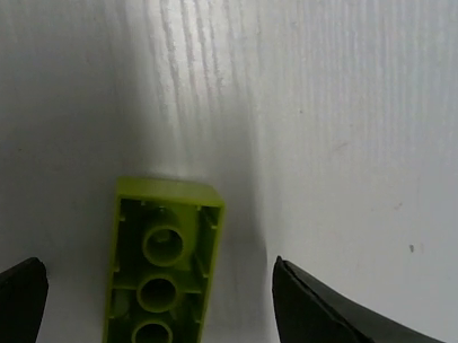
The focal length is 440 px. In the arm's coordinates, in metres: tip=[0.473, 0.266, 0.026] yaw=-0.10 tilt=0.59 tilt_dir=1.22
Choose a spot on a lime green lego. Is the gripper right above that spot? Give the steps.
Lime green lego: at (168, 220)
Where the gripper would land: (158, 268)
Gap right in the image ≈ 0.001 m
Gap up in the image ≈ 0.021 m
Image right, in the arm's axes = (cos(yaw), sin(yaw)) = (cos(-0.10), sin(-0.10)) = (0.995, -0.100)
Image up, in the arm's axes = (-sin(yaw), cos(yaw)) = (0.100, 0.995)
Move = gap right · image right + gap up · image up = 0.001 · (0.995, -0.100) + 0.021 · (0.100, 0.995) = (0.003, 0.021) m
Target = tip + move = (0.473, 0.266) + (0.003, 0.021) = (0.476, 0.287) m
Distance to move = √(0.003² + 0.021²) = 0.021 m
Lined up (within 0.02 m)? 0.021 ≥ 0.02, so no
